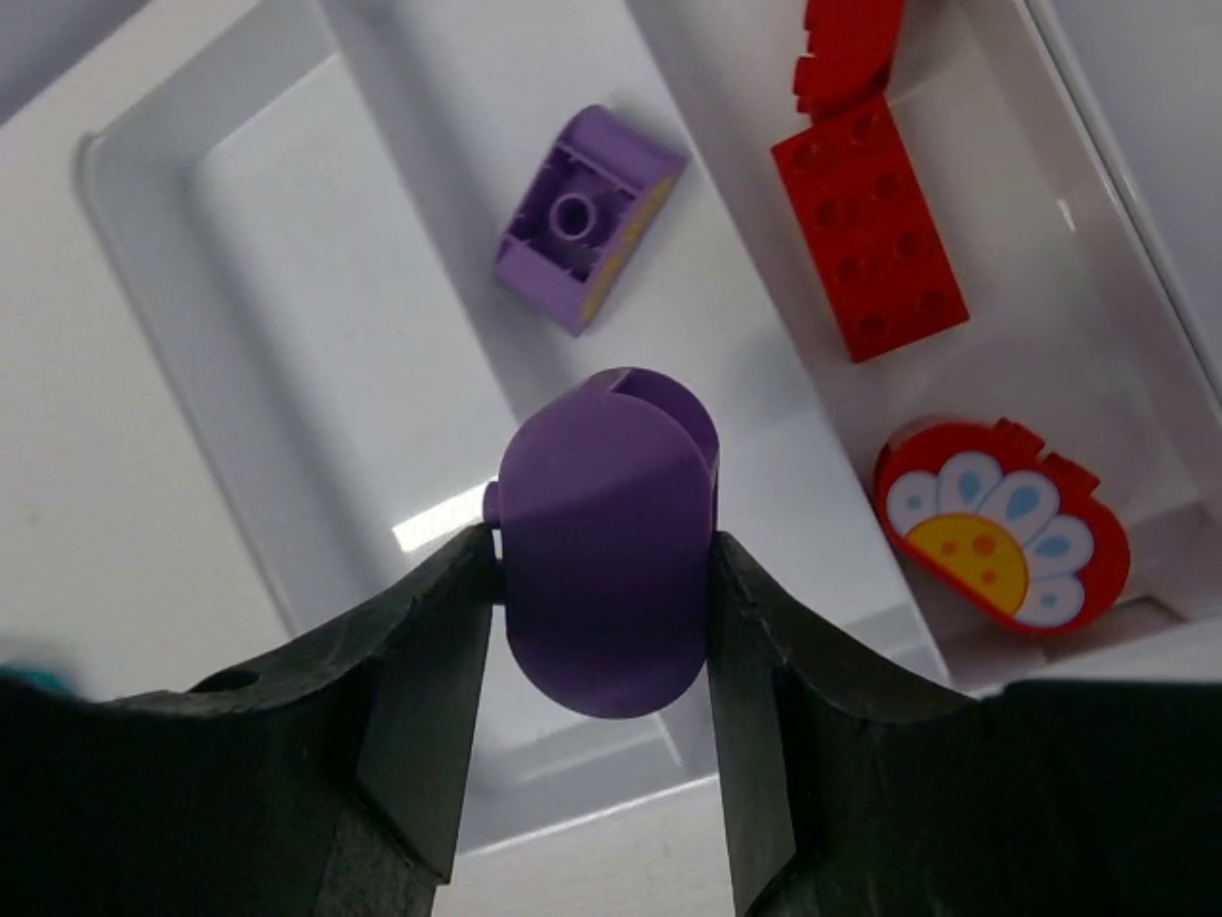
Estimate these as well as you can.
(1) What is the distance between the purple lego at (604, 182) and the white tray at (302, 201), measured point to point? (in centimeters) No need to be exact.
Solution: 12 cm.
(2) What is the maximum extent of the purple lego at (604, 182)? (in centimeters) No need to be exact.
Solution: 6 cm.
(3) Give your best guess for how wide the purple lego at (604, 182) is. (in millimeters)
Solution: 34 mm.
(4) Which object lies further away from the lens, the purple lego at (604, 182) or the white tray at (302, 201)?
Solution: The white tray.
